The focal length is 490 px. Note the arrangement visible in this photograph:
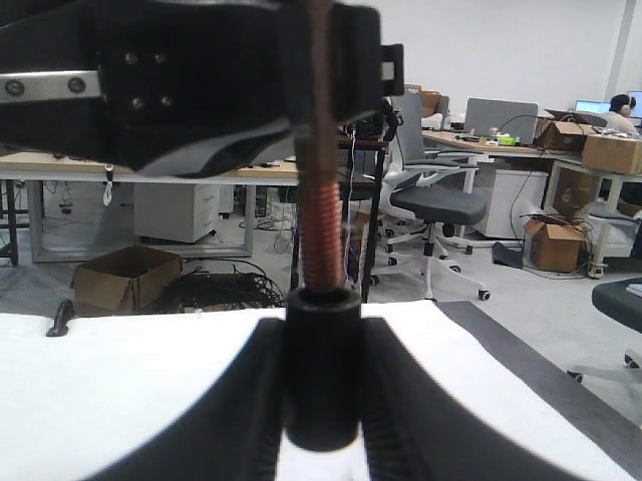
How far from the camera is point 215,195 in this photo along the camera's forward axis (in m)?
3.233

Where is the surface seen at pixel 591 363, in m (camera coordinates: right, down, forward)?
(1.126, 0.609, 2.073)

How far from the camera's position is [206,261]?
9.203 feet

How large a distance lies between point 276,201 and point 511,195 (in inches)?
66.87

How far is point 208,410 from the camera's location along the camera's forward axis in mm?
77

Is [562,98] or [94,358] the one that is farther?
[562,98]

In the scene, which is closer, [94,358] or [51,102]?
[51,102]

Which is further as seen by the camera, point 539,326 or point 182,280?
point 539,326

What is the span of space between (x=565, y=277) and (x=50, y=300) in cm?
288.5

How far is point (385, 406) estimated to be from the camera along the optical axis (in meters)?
0.085

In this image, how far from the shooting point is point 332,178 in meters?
0.104

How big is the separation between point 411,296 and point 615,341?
3.116ft

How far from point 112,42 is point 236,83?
45mm

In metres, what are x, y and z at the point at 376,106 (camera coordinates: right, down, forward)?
(0.012, -0.024, 0.105)

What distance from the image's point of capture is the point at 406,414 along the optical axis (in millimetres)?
77

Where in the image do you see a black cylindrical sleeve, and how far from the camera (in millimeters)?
(324,387), 105 millimeters

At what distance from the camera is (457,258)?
10.780 feet

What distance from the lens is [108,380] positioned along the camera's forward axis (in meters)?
0.510
